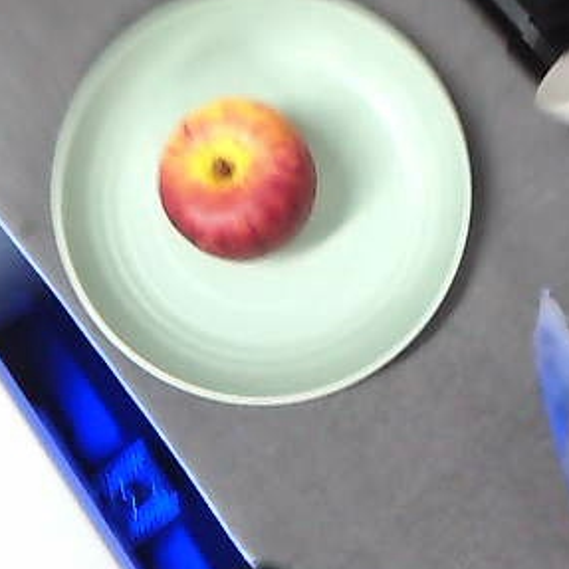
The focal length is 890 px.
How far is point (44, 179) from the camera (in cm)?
45.9
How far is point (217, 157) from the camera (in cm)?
38.9
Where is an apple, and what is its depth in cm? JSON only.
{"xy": [238, 171], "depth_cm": 38.6}
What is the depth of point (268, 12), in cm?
45.4
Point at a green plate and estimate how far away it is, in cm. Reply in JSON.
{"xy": [286, 326], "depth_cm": 42.9}
